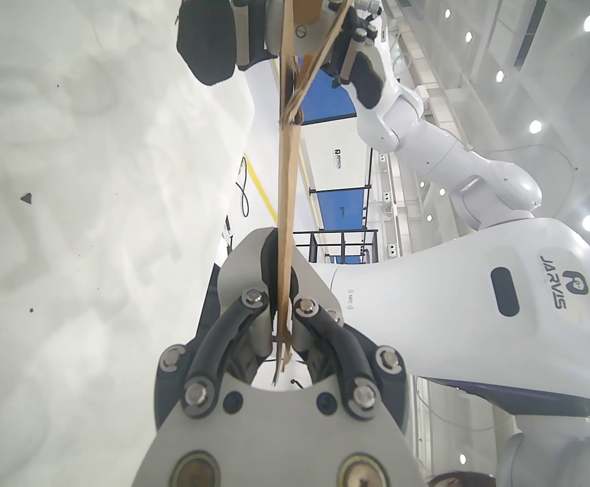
[request] What's farther from the viewpoint: the carton at (287, 208) or the spot at (216, 106)?
[reply] the spot at (216, 106)
[request] Find the depth of the spot at (436, 204). A rough figure will do.
[reply] 4489 mm
[request] Determine the distance from the spot at (436, 204) to the spot at (318, 175). A rough figure will do.
[reply] 2594 mm
[request] Depth to the spot at (318, 175), please. A rough figure will do.
[reply] 4128 mm
